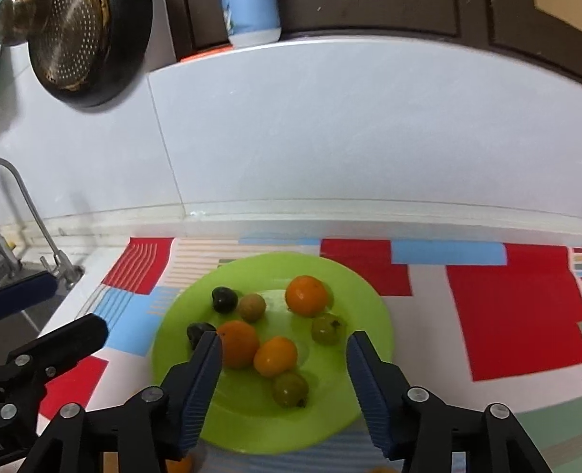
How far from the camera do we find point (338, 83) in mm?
266

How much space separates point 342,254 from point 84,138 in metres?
0.401

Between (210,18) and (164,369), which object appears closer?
(164,369)

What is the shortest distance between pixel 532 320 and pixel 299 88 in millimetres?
349

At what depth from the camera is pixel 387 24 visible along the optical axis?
267 mm

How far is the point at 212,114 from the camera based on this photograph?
0.305 m

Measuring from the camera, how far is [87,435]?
0.051 m

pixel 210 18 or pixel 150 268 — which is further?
pixel 150 268

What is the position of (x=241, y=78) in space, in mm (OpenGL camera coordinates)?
(-51, 168, -276)

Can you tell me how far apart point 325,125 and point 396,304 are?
0.200 metres

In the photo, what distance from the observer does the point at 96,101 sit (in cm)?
29.0

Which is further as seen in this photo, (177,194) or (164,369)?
(177,194)

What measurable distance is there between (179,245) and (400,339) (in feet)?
0.990

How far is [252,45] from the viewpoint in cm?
26.4

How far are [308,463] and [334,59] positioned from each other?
350mm

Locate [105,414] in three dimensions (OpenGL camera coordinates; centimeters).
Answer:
(-5.5, -5.1, -6.2)

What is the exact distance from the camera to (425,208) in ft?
1.072

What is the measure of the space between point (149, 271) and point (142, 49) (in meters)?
0.284

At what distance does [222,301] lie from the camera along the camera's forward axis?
0.913ft

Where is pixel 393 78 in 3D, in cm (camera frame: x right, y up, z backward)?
(10.3, 16.0, -25.1)

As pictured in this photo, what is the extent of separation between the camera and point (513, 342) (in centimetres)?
21.5

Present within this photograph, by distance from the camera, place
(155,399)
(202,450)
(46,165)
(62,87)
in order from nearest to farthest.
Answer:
(155,399) < (202,450) < (62,87) < (46,165)

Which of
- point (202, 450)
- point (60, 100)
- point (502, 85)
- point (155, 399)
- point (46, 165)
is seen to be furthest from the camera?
point (46, 165)
